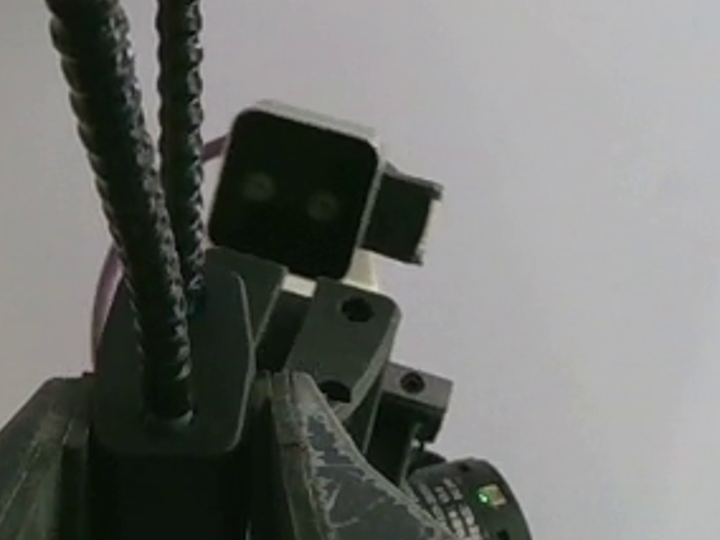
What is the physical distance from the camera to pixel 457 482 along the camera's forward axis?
0.327m

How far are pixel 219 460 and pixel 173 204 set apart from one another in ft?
0.094

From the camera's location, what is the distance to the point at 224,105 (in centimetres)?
79.6

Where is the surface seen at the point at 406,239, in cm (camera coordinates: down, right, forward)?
(-0.9, 1.2, 30.2)

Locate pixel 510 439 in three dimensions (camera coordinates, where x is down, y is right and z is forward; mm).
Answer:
(124, 108, 827)

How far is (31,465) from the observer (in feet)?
0.342

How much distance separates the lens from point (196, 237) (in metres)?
0.124

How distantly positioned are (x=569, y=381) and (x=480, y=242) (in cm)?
12.3

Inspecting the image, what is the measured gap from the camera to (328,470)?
0.353ft

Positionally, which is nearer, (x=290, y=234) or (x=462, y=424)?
(x=290, y=234)

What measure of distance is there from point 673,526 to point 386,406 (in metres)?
0.644

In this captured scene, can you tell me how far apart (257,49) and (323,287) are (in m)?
0.571

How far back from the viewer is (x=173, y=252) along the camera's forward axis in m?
0.111

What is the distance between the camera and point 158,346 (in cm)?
11.6

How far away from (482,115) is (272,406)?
0.725m

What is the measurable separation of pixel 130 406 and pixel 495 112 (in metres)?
0.737

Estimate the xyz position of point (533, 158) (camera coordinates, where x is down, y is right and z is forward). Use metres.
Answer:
(-0.085, 0.128, 0.840)

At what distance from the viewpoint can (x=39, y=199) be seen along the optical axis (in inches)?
30.16

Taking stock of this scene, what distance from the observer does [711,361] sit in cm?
86.1
